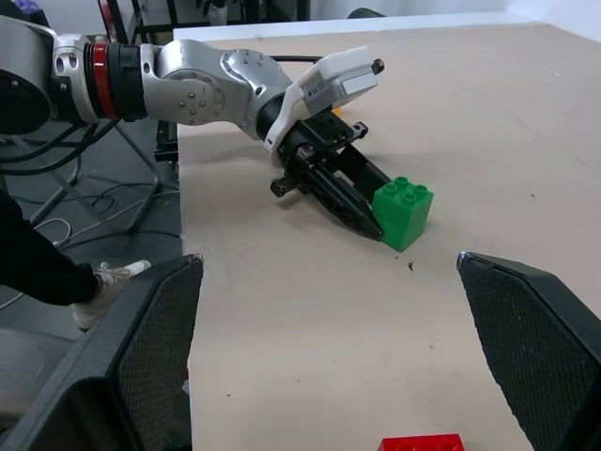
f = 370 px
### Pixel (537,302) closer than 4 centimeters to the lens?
Nope.

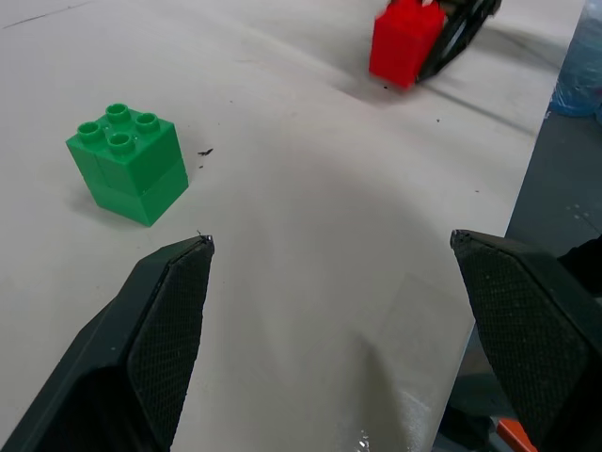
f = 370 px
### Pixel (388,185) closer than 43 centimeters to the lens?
Yep.

